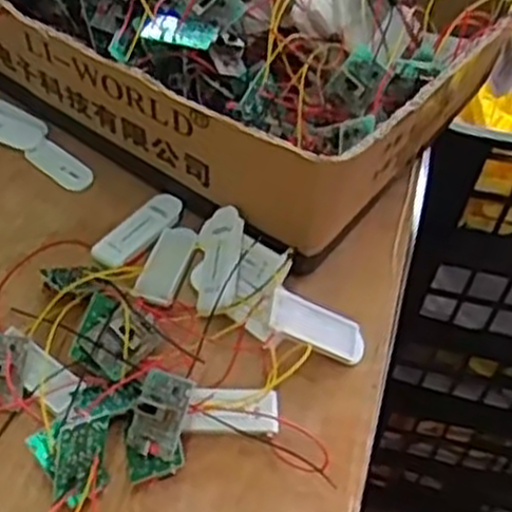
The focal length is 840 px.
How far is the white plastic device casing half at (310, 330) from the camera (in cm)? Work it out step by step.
Endpoints: (270, 306), (364, 350)
Physical size ≈ 4.9 cm
Apparent size = sqrt((364 - 270)^2 + (350 - 306)^2) = 104 px
Distance = focal length * physical size / apparent size = 840 * 4.9 / 104 = 39.6 cm
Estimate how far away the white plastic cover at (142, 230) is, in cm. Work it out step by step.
Endpoints: (99, 263), (178, 198)
Physical size ≈ 5.5 cm
Apparent size = sqrt((178 - 99)^2 + (263 - 198)^2) = 102 px
Distance = focal length * physical size / apparent size = 840 * 5.5 / 102 = 45.3 cm
